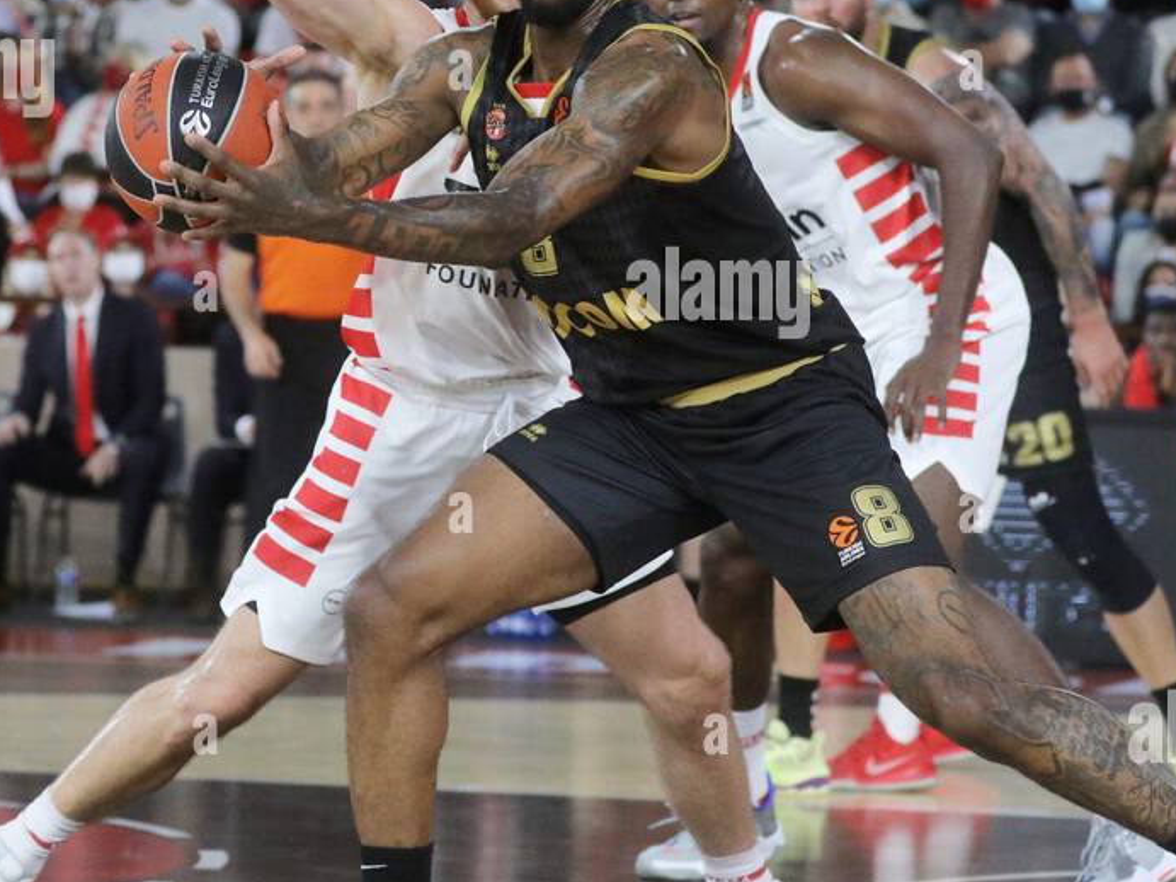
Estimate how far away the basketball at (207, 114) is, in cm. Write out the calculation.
Edges: (176, 52), (176, 231)
True span ≈ 28.3 cm
Span in the image = 231 - 52 = 179 px
Focal length ≈ 3130 px
Distance from the camera = focal length * true span / span in the image = 3130 * 28.3 / 179 = 494.9 cm
